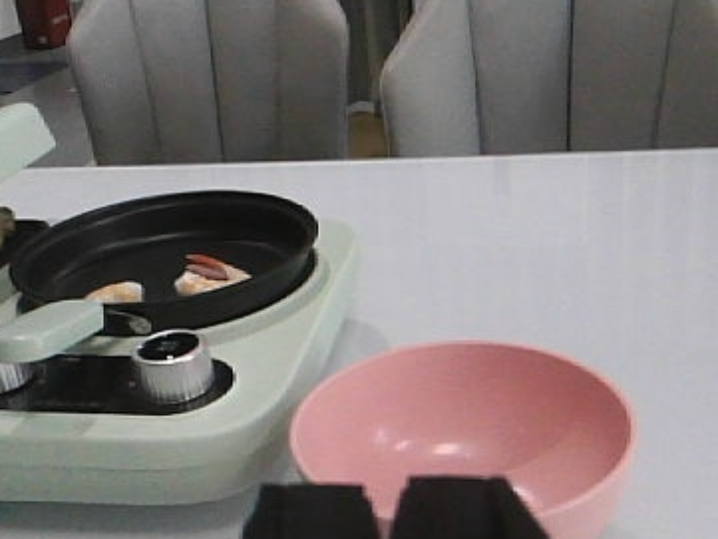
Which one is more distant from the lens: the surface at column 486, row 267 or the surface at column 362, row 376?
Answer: the surface at column 486, row 267
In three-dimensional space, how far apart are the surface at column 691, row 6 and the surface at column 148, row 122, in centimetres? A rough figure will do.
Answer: approx. 96 cm
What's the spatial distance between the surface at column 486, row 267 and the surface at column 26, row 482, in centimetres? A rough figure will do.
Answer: approx. 35 cm
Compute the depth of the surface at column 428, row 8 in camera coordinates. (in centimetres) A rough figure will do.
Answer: approx. 129 cm
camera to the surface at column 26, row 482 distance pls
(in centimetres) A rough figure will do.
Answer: approx. 41 cm
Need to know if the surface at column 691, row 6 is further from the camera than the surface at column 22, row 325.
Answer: yes
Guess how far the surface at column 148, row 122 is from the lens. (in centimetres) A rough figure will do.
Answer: approx. 177 cm
